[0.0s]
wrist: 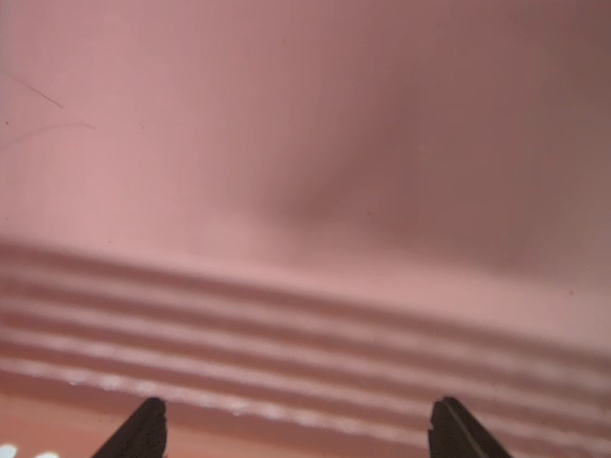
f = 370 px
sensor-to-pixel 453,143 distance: 13.0 cm
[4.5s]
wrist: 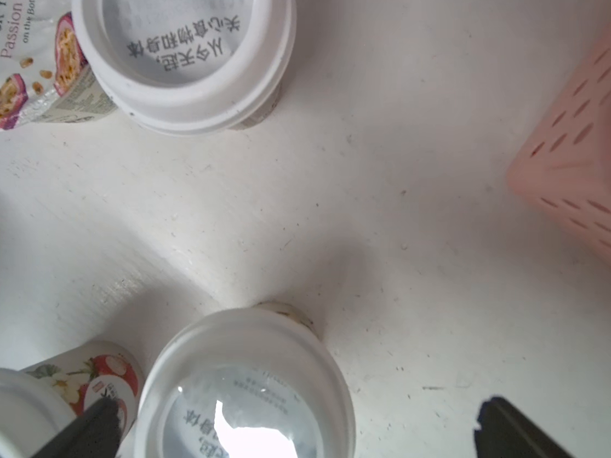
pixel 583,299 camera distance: 18.4 cm
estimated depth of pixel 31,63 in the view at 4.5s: 13.6 cm
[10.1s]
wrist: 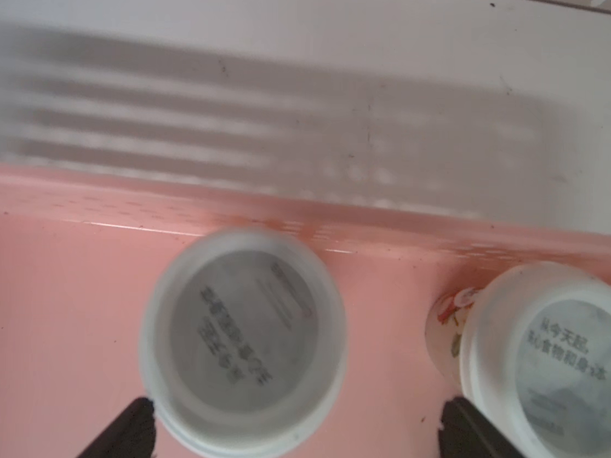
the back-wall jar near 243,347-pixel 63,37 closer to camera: the back-wall jar near 243,347
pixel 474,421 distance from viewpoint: 8.6 cm
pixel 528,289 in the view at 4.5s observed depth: 18.4 cm
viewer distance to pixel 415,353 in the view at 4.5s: 18.8 cm
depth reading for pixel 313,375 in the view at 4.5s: 11.6 cm
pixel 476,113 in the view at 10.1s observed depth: 22.5 cm
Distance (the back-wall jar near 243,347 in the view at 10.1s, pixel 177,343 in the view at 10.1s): 2.1 cm
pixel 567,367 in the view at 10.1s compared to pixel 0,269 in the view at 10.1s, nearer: pixel 567,367 in the view at 10.1s
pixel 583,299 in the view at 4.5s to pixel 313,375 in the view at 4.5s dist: 14.8 cm
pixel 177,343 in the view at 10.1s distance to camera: 11.7 cm
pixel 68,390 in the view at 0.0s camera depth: 14.2 cm
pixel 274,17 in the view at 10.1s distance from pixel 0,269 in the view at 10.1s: 19.8 cm
